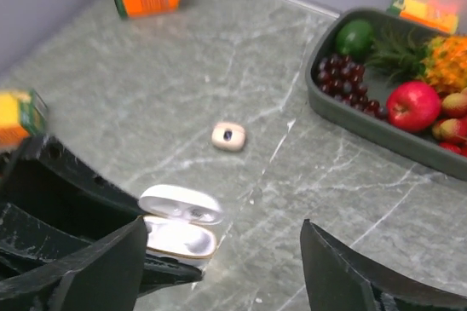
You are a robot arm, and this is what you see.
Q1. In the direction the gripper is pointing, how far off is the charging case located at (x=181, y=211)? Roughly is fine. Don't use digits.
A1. Five centimetres.

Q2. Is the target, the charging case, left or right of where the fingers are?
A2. Left.

